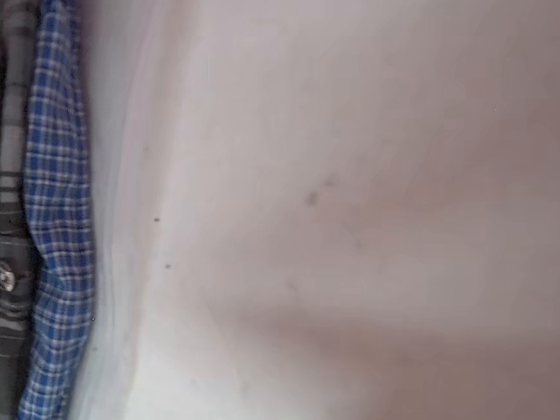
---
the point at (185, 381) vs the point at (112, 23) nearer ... The point at (185, 381)
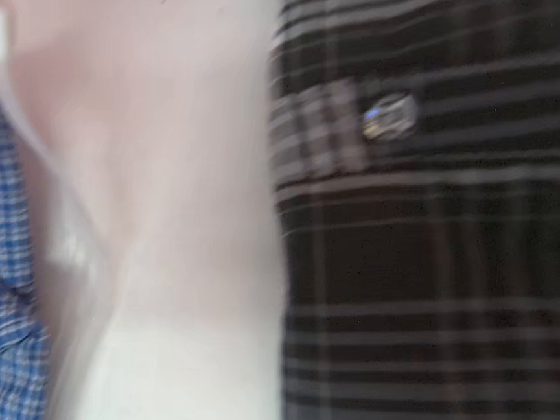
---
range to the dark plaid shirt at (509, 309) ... 15.1 centimeters
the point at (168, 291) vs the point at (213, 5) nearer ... The point at (168, 291)
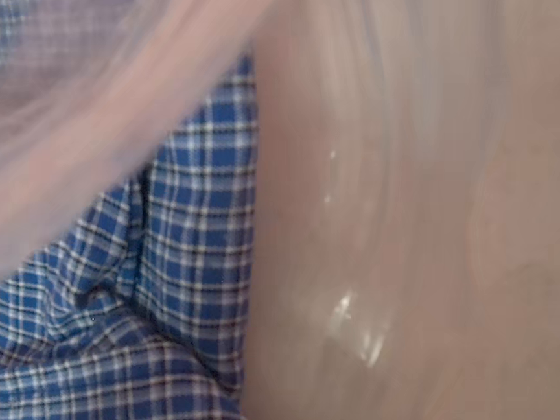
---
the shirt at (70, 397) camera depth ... 9.6 centimeters
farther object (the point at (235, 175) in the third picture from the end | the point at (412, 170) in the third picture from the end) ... The point at (235, 175) in the third picture from the end
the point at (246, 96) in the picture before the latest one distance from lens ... 19.4 centimeters
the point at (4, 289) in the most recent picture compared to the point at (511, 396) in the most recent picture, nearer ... The point at (511, 396) in the most recent picture
